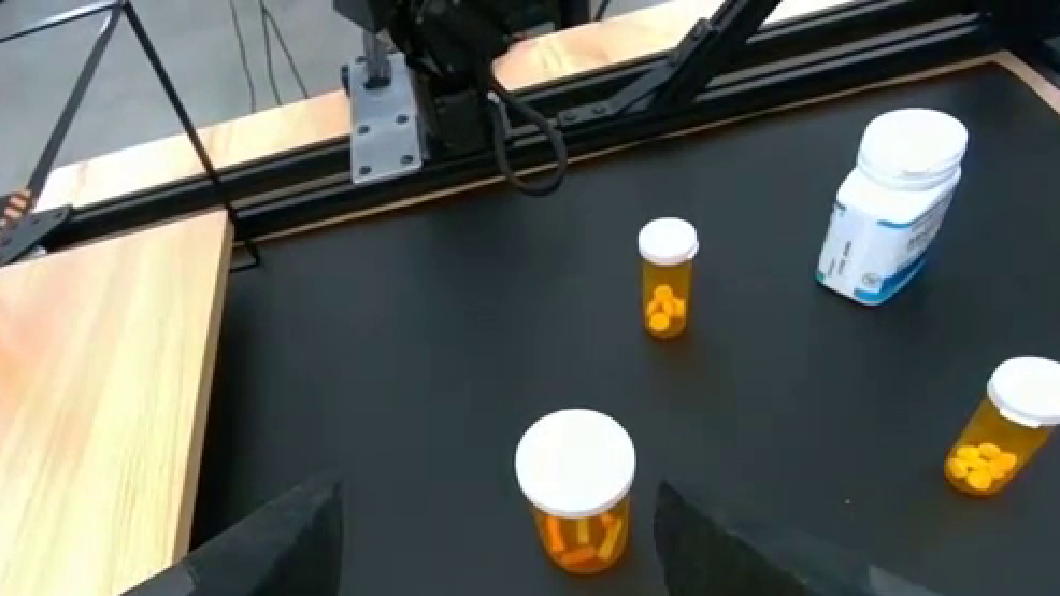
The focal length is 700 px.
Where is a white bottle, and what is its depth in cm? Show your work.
Position in the image: (897, 186)
Edges: (844, 182), (938, 224)
Apparent size = sqrt((938 - 844)**2 + (224 - 182)**2) = 103 px
Actual size ~ 4.6 cm
Distance from the camera = focal length * actual size / apparent size = 700 * 4.6 / 103 = 31.3 cm
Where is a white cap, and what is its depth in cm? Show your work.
Position in the image: (573, 455)
Edges: (517, 463), (635, 463)
Apparent size = 635 - 517 = 118 px
Actual size ~ 4.4 cm
Distance from the camera = focal length * actual size / apparent size = 700 * 4.4 / 118 = 26.1 cm
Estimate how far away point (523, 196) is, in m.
0.47
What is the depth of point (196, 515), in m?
0.37
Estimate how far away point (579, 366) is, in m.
0.37
